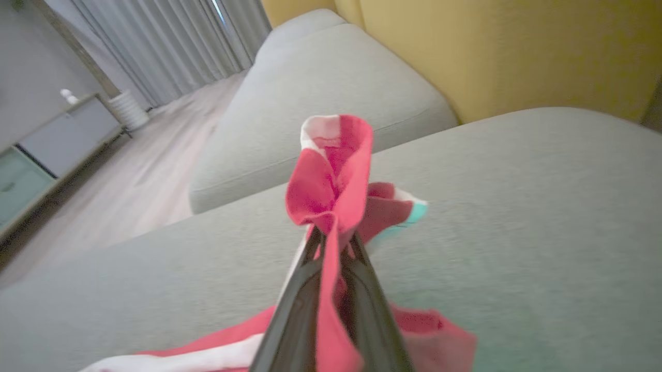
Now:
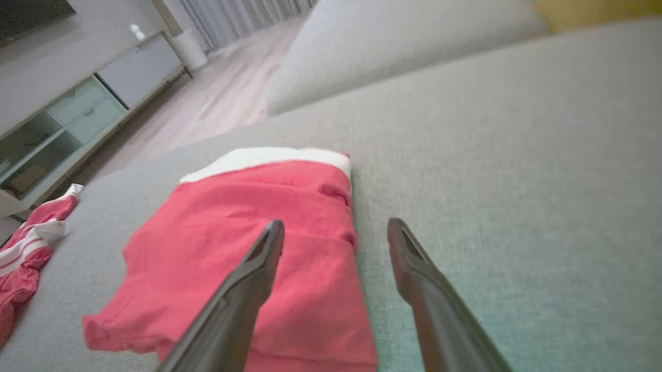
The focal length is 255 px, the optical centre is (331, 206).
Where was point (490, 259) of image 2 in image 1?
out of view
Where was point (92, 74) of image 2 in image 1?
[12, 145]
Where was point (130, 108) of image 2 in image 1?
[59, 177]
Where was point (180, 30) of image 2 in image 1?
[117, 91]
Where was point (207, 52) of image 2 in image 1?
[148, 110]
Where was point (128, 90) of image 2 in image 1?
[56, 159]
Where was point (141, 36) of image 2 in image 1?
[73, 100]
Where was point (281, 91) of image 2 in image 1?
[202, 179]
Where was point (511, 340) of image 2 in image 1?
out of view
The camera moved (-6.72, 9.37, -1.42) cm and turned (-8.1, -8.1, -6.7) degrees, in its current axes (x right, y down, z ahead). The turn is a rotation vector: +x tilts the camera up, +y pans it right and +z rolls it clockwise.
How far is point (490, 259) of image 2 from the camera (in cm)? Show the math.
Match in image 1: out of view, so can't triangulate
Depth by eye ≈ 14.0 cm
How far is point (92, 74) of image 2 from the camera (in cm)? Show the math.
Match in image 1: (12, 145)
Lens distortion: too large to triangulate
Depth by eye ≈ 177.6 cm
